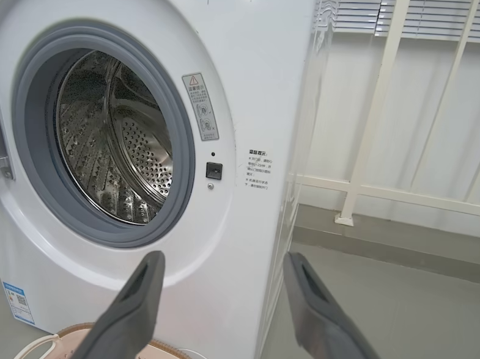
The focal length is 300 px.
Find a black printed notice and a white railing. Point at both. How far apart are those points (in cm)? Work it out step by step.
Black printed notice: at (259, 162), depth ~ 35.6 cm
White railing: at (354, 188), depth ~ 111.4 cm
Difference across the image ~ 47.8 cm
Depth difference = 111.4 - 35.6 = 75.8 cm
Straight-line distance = sqrt(difference across the image**2 + depth difference**2) = sqrt(47.8**2 + 75.8**2) = 89.6 cm
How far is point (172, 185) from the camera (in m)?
0.431
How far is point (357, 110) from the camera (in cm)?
110.8
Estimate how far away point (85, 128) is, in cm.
71.2
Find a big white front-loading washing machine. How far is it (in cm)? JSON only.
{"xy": [137, 97], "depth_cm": 72.6}
